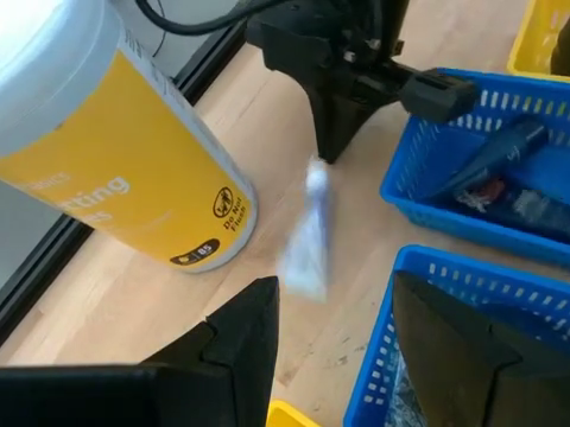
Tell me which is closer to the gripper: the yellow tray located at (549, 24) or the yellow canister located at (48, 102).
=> The yellow canister.
